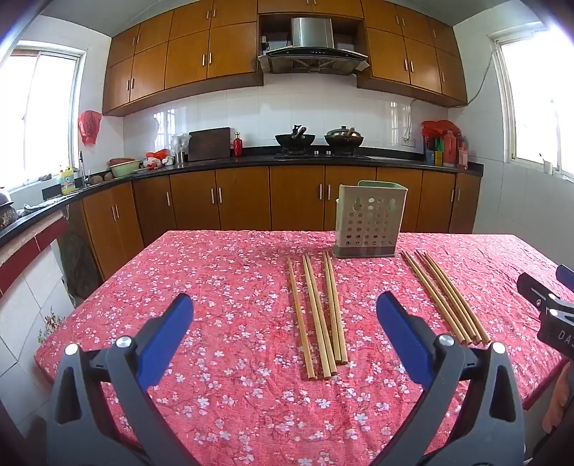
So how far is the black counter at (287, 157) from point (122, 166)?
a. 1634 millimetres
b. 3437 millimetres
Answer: a
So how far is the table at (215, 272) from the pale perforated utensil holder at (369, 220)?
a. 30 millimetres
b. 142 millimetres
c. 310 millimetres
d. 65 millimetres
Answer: c
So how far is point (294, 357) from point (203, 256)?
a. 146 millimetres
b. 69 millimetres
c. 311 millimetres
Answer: c
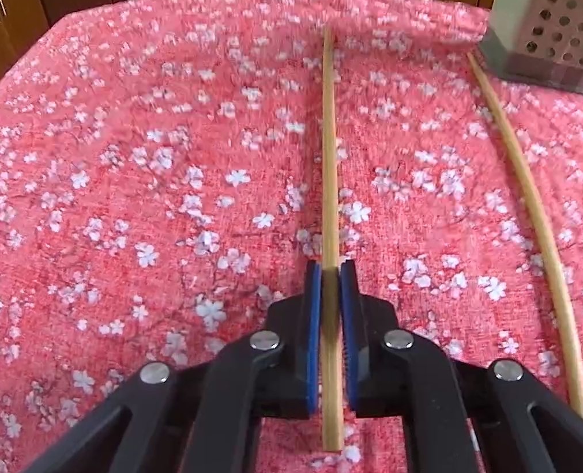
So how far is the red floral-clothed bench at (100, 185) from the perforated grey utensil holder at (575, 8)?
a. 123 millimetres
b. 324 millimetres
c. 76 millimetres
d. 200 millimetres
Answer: b
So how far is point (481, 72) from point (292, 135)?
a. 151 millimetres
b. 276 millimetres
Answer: a
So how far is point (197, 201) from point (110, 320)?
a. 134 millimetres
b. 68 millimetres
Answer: b
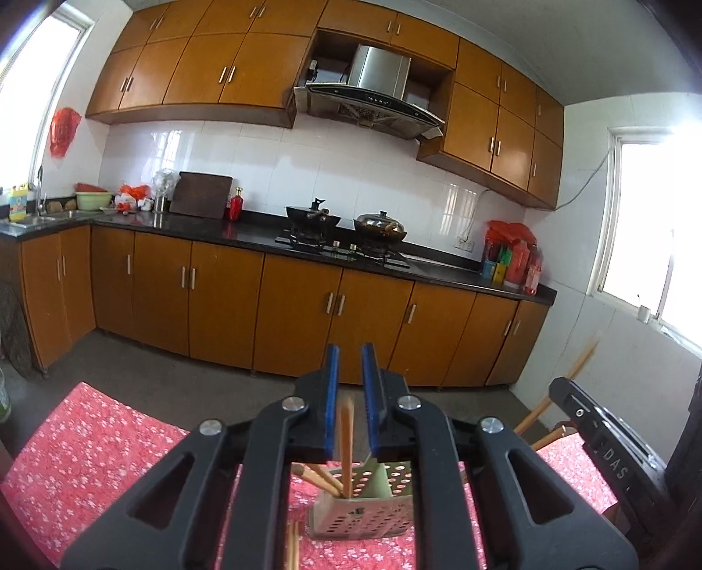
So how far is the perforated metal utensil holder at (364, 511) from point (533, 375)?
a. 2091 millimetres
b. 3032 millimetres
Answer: a
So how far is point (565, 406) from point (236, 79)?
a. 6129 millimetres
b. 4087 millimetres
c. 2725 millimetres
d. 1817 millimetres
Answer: d
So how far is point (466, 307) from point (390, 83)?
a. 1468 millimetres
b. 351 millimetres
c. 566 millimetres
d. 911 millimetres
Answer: a
